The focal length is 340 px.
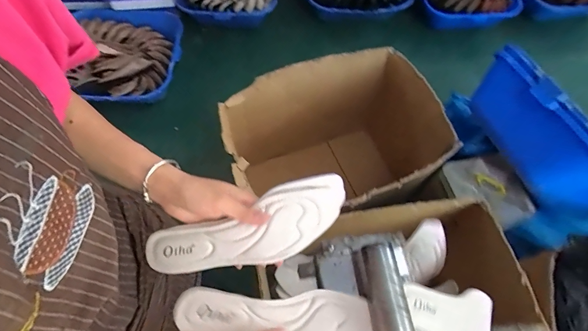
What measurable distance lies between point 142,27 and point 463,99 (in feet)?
5.118

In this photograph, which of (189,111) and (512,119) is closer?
(512,119)

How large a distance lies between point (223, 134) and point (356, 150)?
2.296 feet

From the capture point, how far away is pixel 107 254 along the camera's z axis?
310mm

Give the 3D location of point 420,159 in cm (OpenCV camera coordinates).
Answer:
(49.4, -2.4, 131.3)

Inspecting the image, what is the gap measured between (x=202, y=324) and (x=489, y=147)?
1.366m

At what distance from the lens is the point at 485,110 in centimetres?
129.7

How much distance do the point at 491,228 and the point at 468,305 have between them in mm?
524

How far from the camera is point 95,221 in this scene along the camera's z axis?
296 mm

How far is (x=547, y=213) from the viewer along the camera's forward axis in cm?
112.4

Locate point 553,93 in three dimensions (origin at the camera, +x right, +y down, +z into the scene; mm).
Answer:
(682, -189, 881)

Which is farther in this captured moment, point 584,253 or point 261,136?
point 261,136

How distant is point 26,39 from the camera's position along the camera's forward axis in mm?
271

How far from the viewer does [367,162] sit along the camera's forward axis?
1496 mm

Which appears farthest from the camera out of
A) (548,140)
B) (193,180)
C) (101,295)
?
(548,140)

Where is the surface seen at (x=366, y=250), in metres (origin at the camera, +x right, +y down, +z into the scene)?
(0.084, 0.098, 0.389)

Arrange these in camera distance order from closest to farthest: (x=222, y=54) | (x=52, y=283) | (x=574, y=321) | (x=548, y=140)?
(x=52, y=283) → (x=574, y=321) → (x=548, y=140) → (x=222, y=54)

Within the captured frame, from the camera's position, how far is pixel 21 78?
0.227 m

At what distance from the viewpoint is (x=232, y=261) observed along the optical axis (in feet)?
1.246

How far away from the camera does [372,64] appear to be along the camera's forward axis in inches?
46.02

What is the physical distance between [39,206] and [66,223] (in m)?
0.029

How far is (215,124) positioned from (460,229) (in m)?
1.622

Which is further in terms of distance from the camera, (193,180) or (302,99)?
(302,99)
